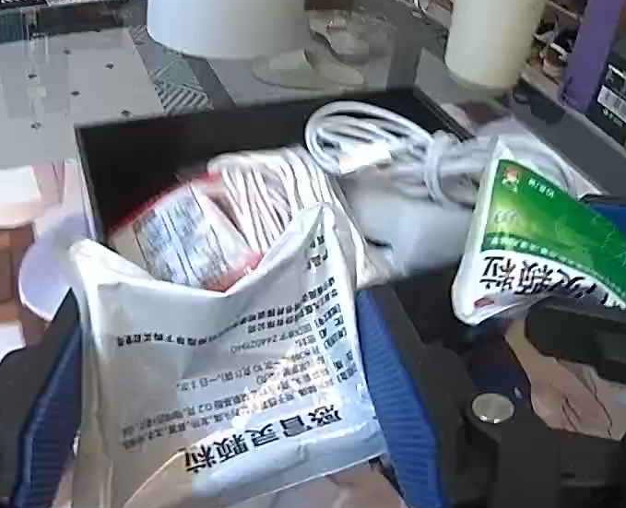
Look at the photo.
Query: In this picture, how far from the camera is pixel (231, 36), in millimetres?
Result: 439 millimetres
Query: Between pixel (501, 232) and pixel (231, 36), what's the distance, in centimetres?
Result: 35.5 centimetres
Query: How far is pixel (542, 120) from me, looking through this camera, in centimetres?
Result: 44.6 centimetres
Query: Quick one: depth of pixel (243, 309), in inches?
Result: 4.7 inches
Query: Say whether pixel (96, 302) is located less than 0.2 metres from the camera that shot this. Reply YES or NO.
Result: YES
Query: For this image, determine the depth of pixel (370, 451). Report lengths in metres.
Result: 0.125 metres
